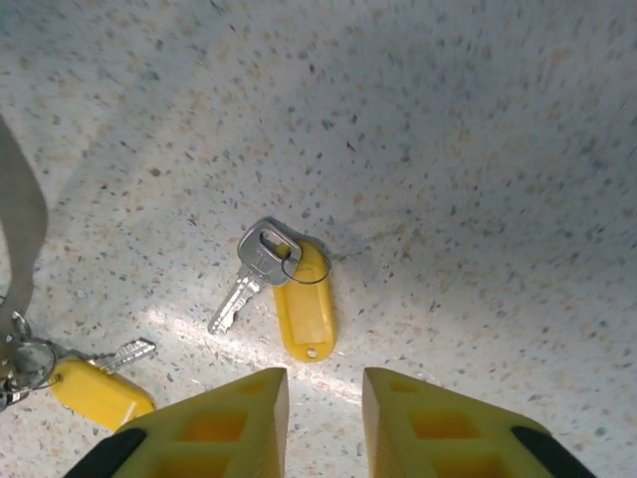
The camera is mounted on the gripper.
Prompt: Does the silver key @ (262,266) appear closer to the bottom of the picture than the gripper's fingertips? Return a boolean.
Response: false

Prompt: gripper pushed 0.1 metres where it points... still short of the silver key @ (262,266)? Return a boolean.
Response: false

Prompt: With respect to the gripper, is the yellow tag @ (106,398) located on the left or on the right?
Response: left

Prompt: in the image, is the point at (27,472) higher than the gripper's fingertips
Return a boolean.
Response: false

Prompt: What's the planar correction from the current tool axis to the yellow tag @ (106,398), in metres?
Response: left: 0.093 metres / down: 0.062 metres

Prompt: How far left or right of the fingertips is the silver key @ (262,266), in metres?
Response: left: 0.024 metres

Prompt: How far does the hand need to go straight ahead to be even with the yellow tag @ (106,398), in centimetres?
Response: 5.1 centimetres

